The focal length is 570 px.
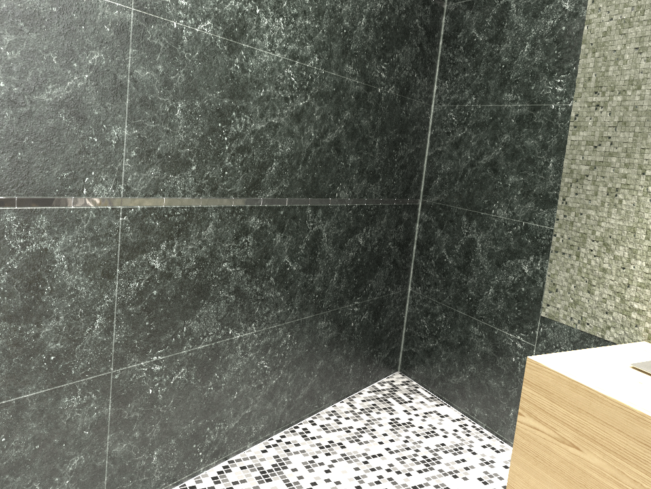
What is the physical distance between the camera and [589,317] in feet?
7.42

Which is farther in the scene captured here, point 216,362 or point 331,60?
point 331,60

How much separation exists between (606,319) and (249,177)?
1.52m

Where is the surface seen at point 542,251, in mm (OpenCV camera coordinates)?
(985, 33, 2504)

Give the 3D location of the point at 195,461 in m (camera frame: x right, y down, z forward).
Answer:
(-0.49, 0.83, 2.28)

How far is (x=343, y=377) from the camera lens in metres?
3.03

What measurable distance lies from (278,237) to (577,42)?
1534 millimetres

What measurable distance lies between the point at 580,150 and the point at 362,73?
106 centimetres

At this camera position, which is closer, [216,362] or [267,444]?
[216,362]

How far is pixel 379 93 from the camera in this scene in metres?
2.81

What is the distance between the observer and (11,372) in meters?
1.67

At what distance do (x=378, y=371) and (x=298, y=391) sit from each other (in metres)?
0.74

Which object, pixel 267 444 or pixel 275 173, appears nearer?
pixel 275 173

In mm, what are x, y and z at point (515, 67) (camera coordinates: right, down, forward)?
(920, -862, 2677)

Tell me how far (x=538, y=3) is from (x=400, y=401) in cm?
214

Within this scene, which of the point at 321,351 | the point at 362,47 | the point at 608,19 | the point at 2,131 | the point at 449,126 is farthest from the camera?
the point at 449,126

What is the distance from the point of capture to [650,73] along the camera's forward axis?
2025mm

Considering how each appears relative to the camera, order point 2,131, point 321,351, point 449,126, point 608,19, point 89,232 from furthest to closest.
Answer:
point 449,126, point 321,351, point 608,19, point 89,232, point 2,131

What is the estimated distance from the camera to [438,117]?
3.22 meters

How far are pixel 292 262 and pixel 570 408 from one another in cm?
132

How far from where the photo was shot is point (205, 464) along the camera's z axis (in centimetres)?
233

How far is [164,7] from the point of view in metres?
1.82

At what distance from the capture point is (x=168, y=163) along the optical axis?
6.35ft
